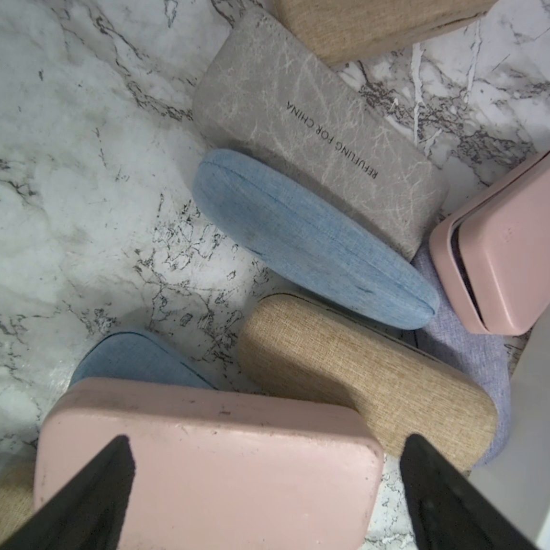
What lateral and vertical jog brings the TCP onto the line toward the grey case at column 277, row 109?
1.0 cm to the right and 8.1 cm up.
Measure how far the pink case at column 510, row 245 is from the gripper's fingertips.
About 17.3 cm.
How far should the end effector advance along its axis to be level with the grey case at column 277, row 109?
About 13.5 cm.
